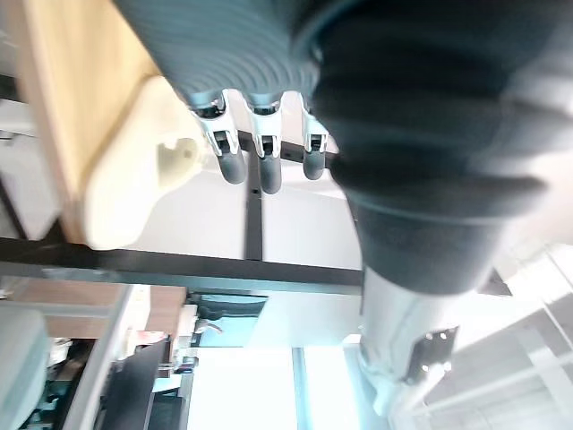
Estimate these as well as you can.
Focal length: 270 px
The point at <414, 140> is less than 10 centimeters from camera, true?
yes
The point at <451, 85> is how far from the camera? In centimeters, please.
4.2 centimeters
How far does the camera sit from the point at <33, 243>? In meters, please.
0.216 meters
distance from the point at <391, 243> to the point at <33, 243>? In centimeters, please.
28.3 centimeters
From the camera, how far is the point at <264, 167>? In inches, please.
6.1 inches
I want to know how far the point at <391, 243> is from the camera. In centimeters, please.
5.3 centimeters
